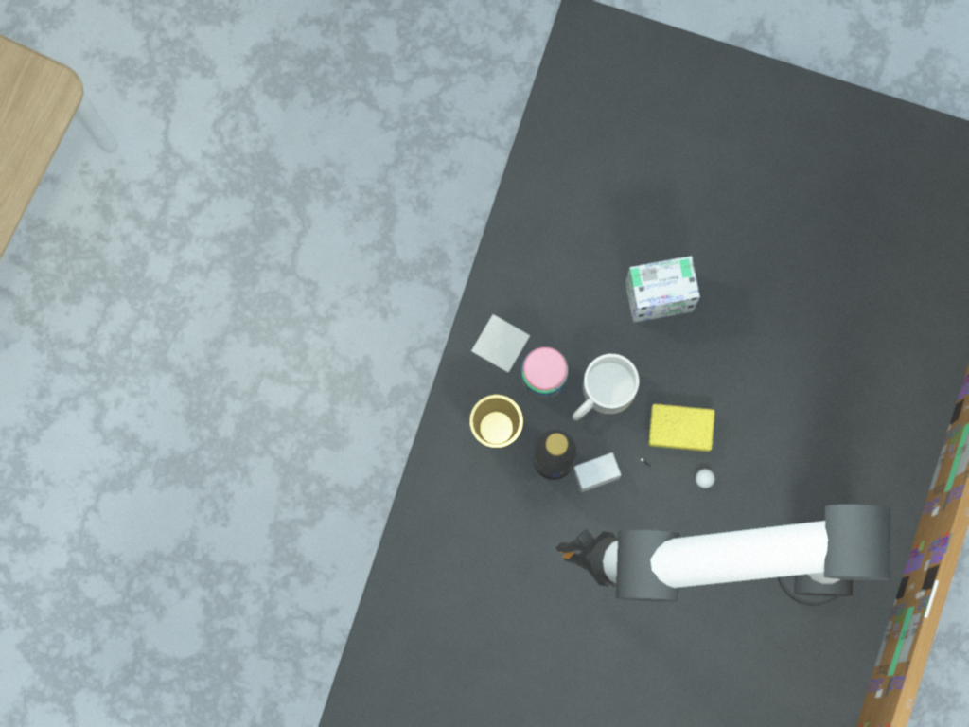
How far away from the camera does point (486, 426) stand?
161.99 inches

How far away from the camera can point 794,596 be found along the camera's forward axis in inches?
159.49

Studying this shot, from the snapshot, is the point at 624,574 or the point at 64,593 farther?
the point at 64,593

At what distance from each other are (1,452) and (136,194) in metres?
0.52

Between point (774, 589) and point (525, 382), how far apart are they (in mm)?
478

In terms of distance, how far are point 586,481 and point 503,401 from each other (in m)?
0.17

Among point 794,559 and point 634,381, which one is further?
point 634,381

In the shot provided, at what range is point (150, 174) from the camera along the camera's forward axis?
496.0 cm

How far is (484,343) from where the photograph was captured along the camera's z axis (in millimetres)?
4132

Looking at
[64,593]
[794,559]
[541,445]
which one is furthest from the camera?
[64,593]

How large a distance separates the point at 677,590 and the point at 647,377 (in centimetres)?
52.2

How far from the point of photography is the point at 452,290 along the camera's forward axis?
493.0cm

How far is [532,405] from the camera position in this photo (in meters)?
4.12

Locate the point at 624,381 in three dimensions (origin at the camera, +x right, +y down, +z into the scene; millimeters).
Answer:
(208, 26, 4122)

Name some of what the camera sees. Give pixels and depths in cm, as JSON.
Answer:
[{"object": "ball", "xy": [705, 478], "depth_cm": 407.9}, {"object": "tile", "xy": [501, 343], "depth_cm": 413.2}]

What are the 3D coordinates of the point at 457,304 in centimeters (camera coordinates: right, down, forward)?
(-4.8, -10.5, 492.7)

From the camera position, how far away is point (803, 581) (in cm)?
391.5

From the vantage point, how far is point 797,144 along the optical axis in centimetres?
417.2
